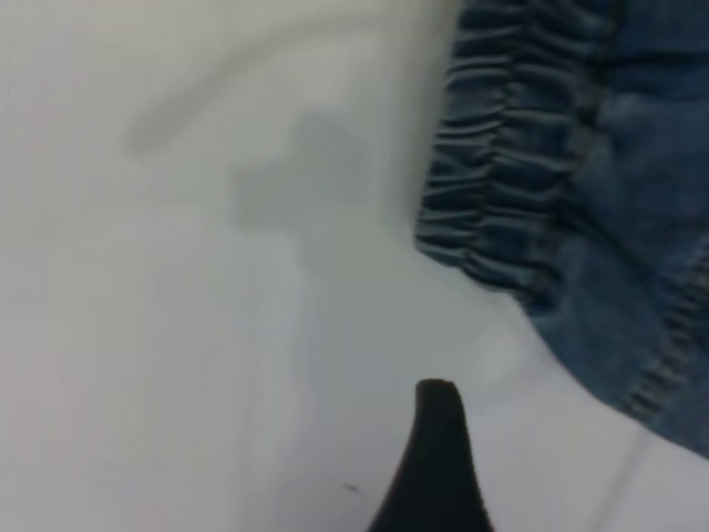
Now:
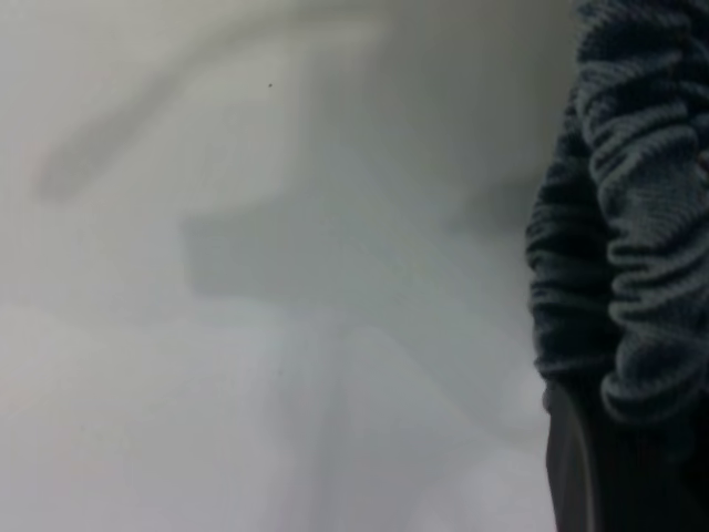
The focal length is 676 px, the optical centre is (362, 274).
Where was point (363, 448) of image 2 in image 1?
[329, 322]
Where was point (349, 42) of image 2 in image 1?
out of view
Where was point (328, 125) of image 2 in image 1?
[306, 51]
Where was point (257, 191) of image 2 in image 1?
[250, 103]
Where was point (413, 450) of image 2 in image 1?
[369, 325]
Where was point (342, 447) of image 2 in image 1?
[312, 320]
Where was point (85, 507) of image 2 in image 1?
[103, 364]
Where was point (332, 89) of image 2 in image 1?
[310, 22]
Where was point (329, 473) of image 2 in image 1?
[301, 343]
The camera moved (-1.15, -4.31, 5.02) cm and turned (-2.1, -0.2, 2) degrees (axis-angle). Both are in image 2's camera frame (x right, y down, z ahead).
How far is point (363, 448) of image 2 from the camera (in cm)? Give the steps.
Same point in image 1: (329, 322)
Lens distortion: small
With the camera's turn undone = (329, 322) rotated by (2.1, 0.2, -2) degrees = (333, 298)
Parallax in y = 298 - 448 = -150 px
Pixels from centre = 298 - 274 = 24 px
Depth = (focal length · move down - pixels from centre · move ahead) / parallax = (676 · (-4.31) - 24 · 5.02) / (-150) = (-2913.56 - 120.48) / (-150) = -3034.04 / (-150) = 20.2 cm
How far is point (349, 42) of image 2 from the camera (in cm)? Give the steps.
Same point in image 1: out of view, so can't triangulate
Estimated depth ≈ 16.3 cm
